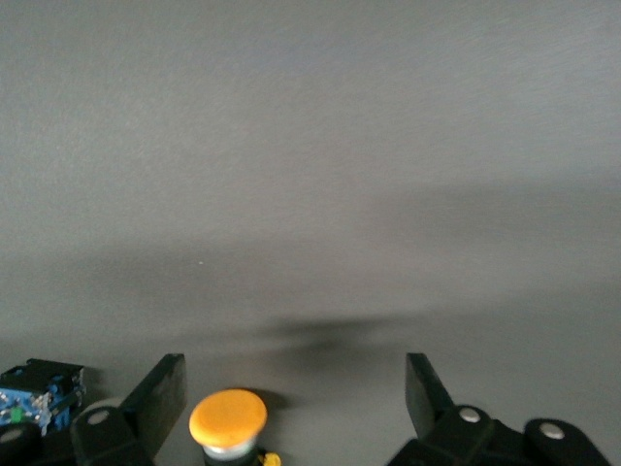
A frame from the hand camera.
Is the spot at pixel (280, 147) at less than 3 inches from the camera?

no

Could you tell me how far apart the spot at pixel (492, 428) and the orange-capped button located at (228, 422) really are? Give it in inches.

approximately 5.5 inches

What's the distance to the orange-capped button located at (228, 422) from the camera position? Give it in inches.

approximately 7.7 inches

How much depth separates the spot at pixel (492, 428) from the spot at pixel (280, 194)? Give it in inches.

approximately 3.7 inches

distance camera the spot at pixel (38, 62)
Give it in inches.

approximately 7.4 inches

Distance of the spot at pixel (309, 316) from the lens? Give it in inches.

approximately 8.1 inches

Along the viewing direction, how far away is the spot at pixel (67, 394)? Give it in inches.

approximately 8.4 inches

